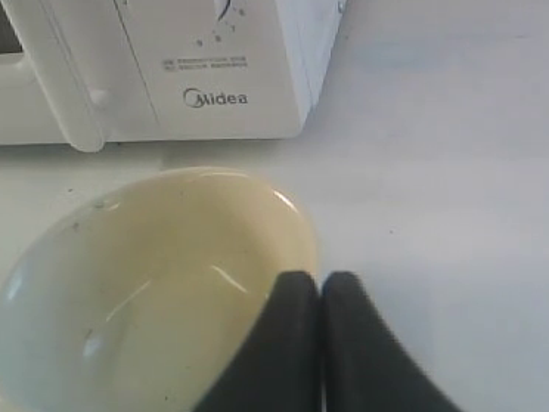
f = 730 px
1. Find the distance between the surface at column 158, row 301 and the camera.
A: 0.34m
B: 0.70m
A
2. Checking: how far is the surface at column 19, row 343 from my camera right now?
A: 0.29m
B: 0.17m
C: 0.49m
A
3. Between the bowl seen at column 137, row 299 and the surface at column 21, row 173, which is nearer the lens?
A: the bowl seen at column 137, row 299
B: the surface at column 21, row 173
A
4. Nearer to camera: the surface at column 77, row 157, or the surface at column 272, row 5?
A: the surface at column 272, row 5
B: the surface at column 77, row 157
A
